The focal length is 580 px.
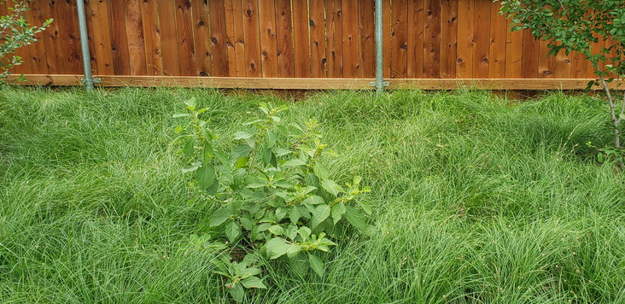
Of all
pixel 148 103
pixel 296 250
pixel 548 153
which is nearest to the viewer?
pixel 296 250

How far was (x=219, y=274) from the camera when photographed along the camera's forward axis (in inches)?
94.5

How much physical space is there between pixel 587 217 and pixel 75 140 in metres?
3.10

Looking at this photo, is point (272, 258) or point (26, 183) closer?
point (272, 258)

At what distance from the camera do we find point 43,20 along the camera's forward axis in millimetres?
5527

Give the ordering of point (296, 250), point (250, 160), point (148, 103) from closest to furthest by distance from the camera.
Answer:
1. point (296, 250)
2. point (250, 160)
3. point (148, 103)

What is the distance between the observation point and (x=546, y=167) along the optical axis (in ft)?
10.8

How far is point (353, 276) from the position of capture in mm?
2324

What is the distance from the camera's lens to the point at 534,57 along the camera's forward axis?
17.9 feet

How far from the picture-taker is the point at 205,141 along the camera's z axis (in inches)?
93.6

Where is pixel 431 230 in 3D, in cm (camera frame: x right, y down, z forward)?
(54, 35, 259)

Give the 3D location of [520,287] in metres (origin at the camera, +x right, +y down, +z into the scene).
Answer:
(0.81, 0.53, 2.22)

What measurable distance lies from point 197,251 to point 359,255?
2.18ft

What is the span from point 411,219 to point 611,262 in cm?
86

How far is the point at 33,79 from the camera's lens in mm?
5552

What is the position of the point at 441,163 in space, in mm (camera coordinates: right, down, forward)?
(786, 71, 3524)

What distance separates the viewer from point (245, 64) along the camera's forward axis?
216 inches

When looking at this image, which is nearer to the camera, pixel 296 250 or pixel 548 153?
pixel 296 250

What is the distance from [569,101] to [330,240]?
10.3 feet

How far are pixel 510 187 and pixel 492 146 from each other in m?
0.63

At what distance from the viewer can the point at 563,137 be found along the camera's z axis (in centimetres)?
385

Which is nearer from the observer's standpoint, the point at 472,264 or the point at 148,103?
the point at 472,264

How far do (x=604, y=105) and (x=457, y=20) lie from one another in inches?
64.2
